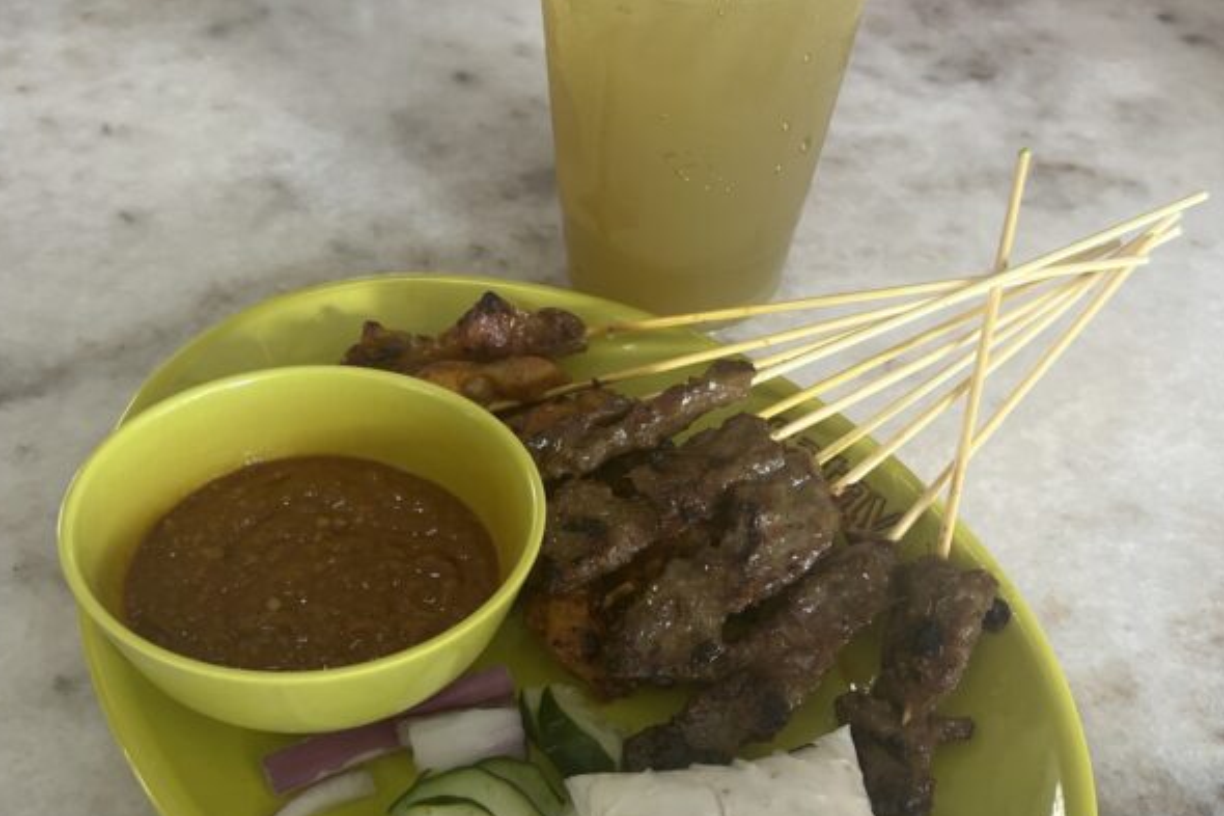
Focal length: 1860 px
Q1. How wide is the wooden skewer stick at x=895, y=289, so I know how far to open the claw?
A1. Best guess: 3 mm.

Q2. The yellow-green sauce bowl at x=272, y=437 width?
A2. roughly 95 mm

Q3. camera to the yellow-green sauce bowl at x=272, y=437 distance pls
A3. Estimated at 378 mm.

